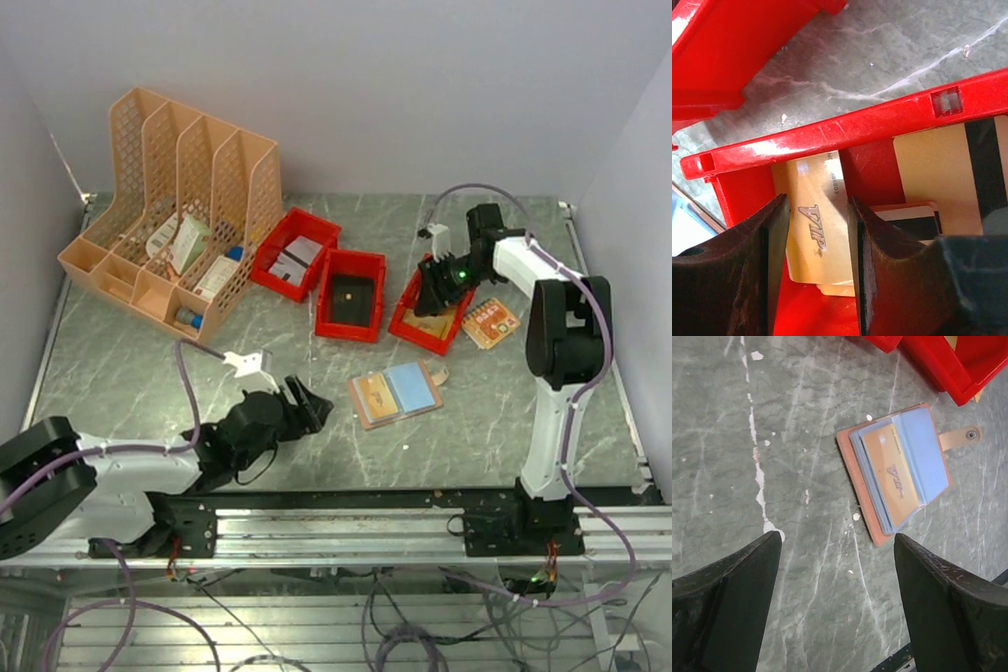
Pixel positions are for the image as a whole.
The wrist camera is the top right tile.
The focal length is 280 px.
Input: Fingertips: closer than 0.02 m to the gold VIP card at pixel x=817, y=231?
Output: no
